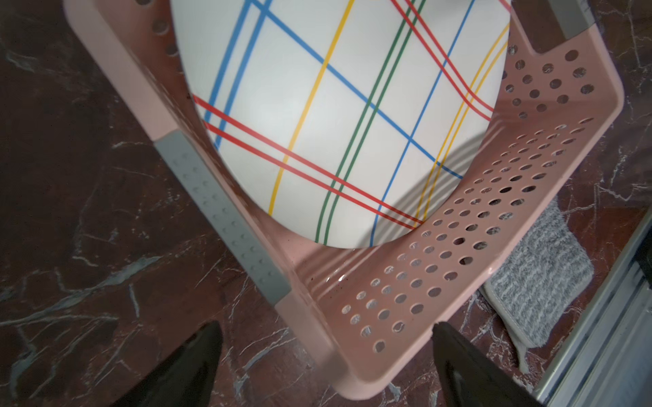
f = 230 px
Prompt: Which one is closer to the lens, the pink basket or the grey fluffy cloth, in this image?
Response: the pink basket

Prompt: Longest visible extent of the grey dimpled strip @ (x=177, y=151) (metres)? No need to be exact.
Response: approx. 0.08m

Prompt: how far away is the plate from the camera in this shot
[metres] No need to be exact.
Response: approx. 0.15m

